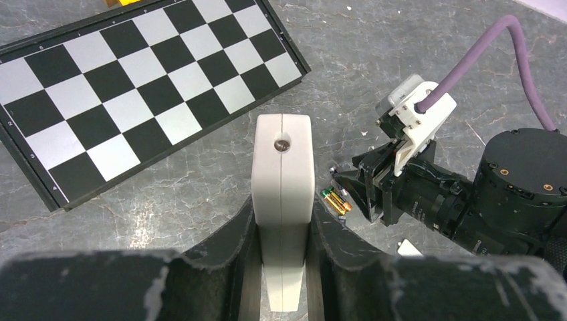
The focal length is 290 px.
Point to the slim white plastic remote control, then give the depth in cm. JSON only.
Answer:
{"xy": [283, 153], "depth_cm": 9.5}

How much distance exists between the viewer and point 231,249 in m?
0.079

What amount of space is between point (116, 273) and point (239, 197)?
325mm

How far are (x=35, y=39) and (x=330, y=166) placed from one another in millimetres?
350

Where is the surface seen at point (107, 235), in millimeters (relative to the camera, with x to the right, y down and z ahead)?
(-191, 79, 303)

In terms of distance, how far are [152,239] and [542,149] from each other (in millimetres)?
354

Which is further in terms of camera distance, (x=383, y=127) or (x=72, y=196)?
(x=72, y=196)

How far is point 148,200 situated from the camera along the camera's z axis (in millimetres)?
321

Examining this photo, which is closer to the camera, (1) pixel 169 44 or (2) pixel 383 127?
(2) pixel 383 127

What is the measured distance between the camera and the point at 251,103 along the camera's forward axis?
1.114 ft

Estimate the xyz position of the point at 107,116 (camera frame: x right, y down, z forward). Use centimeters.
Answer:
(-18.1, -4.5, 28.7)

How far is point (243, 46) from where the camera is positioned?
0.345 meters

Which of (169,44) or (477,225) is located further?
(169,44)

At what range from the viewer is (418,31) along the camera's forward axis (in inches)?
19.43

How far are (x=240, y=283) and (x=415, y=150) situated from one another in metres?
0.221

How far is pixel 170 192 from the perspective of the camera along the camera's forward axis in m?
0.330

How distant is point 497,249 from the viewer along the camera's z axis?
0.227m

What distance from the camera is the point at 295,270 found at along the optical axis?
135 mm
